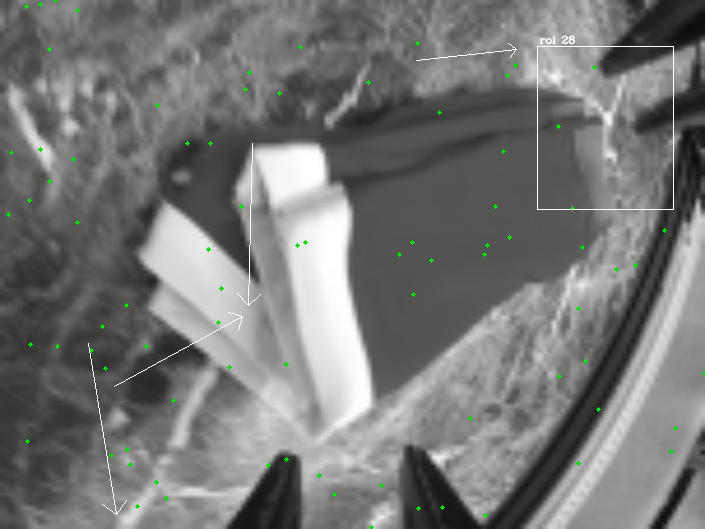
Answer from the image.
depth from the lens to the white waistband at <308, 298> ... 10.4 centimeters.
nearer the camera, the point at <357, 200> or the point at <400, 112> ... The point at <357, 200>.
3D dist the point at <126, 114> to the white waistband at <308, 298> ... 9.3 centimeters.
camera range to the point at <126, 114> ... 11.2 centimeters.
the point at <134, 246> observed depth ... 11.8 centimeters.
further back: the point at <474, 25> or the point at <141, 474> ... The point at <474, 25>.
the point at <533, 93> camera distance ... 16.5 centimeters.
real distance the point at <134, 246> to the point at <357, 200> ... 7.8 centimeters.
